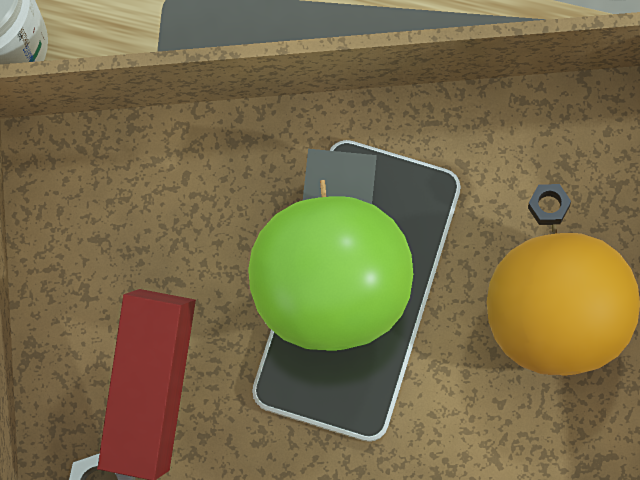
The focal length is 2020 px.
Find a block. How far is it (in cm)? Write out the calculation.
Pixel: (146, 384)
Edges: (111, 379), (181, 390)
Size in pixels = √((181 − 111)² + (390 − 379)²) = 71 px
Real size ≈ 3.8 cm
Distance = focal length × real size ÷ size in pixels = 2020 × 3.8 ÷ 71 = 108.1 cm
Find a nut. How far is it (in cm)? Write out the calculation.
Pixel: (553, 193)
Edges: (528, 204), (569, 204)
Size in pixels = 569 − 528 = 41 px
Real size ≈ 2.1 cm
Distance = focal length × real size ÷ size in pixels = 2020 × 2.1 ÷ 41 = 103.5 cm
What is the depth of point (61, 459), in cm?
108.0
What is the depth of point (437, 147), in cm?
111.7
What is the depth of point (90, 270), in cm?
110.3
